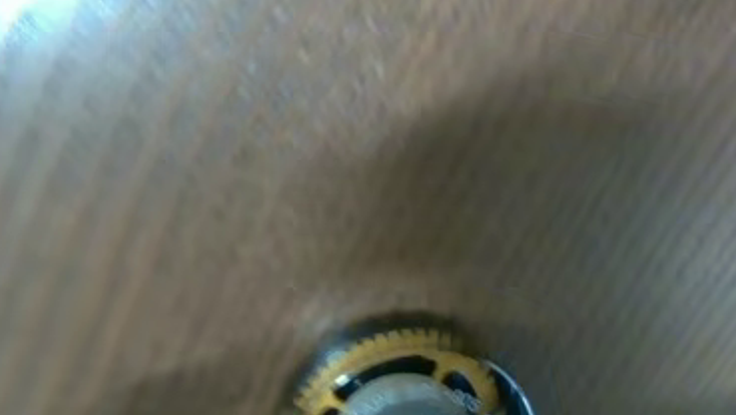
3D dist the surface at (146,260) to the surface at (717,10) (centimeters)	10.7
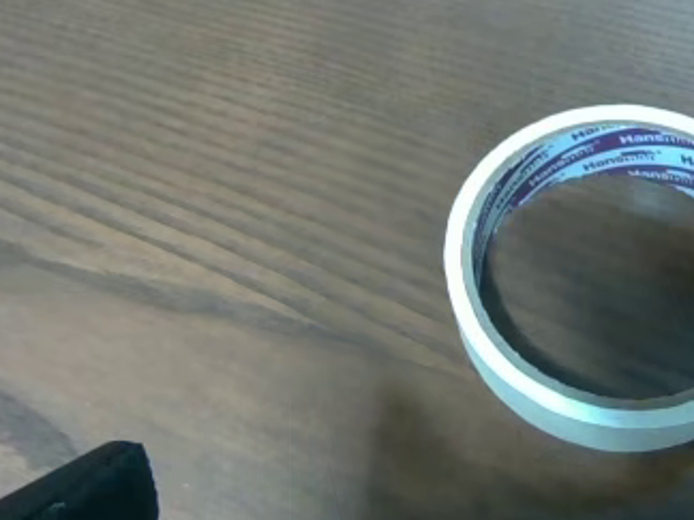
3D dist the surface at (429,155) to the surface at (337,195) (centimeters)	3.2
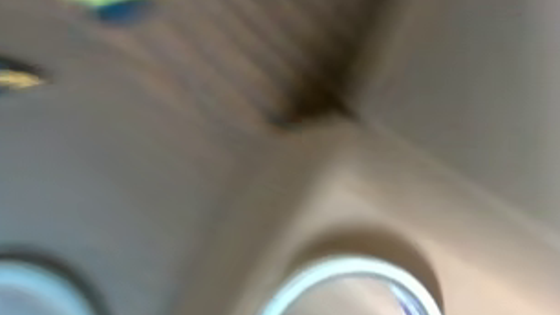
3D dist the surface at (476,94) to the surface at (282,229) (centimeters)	7.4
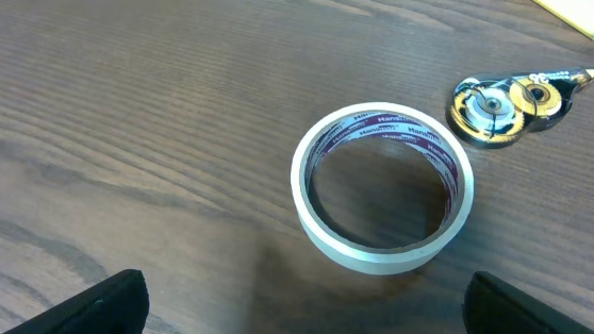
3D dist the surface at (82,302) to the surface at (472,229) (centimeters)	17.3
